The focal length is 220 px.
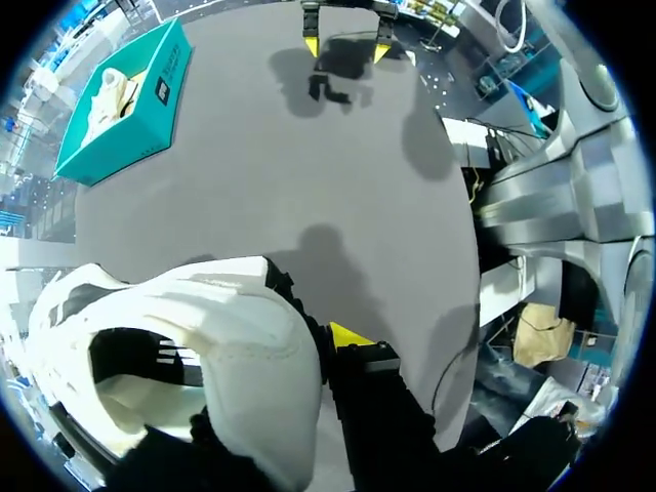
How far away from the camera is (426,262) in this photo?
374mm

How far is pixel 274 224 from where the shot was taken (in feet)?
1.14

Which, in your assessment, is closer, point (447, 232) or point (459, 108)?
point (447, 232)

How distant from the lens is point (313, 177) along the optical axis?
35.9 cm

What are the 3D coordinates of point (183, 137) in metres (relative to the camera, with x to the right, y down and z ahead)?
(-0.275, -0.216, 0.334)

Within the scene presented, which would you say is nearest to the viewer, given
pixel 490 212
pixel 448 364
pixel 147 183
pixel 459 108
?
pixel 147 183

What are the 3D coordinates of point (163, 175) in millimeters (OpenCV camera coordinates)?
(-308, -136, 327)

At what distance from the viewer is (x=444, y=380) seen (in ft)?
1.21

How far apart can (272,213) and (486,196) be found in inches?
29.72

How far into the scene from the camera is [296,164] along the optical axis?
14.04 inches

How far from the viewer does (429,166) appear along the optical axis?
386mm

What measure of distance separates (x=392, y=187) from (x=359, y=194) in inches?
2.64

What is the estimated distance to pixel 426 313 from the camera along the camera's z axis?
0.37 metres

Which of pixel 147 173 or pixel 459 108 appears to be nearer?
pixel 147 173

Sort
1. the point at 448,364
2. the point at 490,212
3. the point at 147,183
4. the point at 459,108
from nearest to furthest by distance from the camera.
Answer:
the point at 147,183 < the point at 448,364 < the point at 490,212 < the point at 459,108

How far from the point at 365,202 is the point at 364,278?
5.13 inches

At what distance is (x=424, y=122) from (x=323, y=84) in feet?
0.78

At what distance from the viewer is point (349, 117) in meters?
0.37

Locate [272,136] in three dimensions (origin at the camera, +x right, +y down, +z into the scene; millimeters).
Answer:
(-88, -197, 354)

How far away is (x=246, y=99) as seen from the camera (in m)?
0.35

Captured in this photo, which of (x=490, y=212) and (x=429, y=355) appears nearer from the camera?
(x=429, y=355)

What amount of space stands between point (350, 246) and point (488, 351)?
131.3 cm

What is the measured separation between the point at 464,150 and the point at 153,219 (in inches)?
38.96
